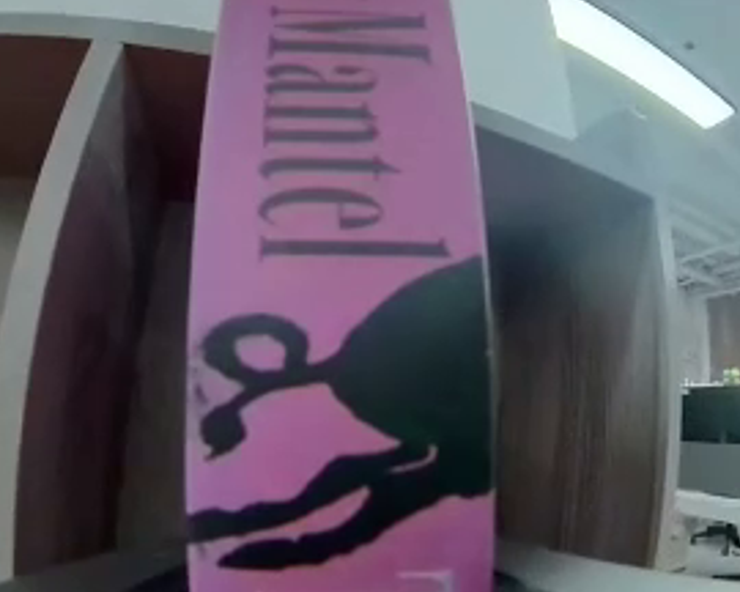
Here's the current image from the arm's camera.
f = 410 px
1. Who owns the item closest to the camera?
Can't tell from the photo
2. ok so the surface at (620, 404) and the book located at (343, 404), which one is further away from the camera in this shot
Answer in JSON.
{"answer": "surface at (620, 404)"}
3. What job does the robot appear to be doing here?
Probably handling or shelving a book
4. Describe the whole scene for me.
A pink object that looks like a book spine, with the word "Mantel" and a dark silhouette on it, stands upright close to the camera. Behind it are open shelf compartments with pale edges and dark interiors. A bright ceiling light is at the upper right, and part of a room with a wheeled chair base can be seen on the right.
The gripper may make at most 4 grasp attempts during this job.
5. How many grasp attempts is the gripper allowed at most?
4 attempts
